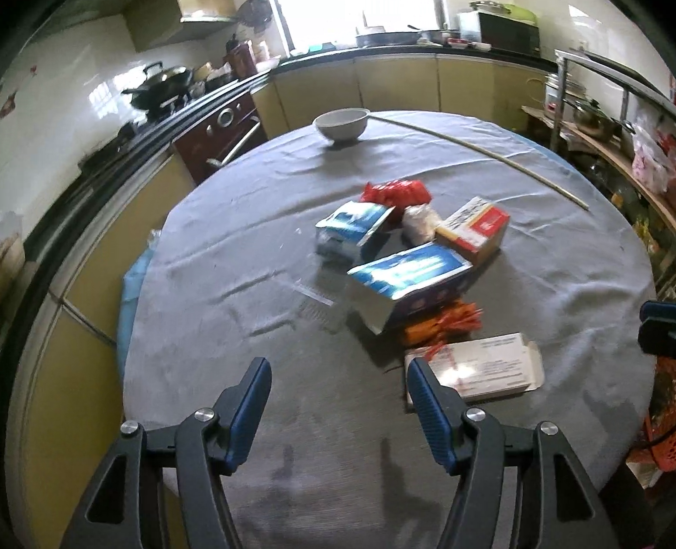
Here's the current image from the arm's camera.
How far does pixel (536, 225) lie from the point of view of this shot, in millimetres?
276 mm
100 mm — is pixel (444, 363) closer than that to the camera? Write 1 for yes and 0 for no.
0
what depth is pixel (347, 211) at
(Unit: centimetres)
29.1 cm
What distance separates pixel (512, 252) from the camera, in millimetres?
258 mm
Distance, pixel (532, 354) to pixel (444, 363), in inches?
3.5 in
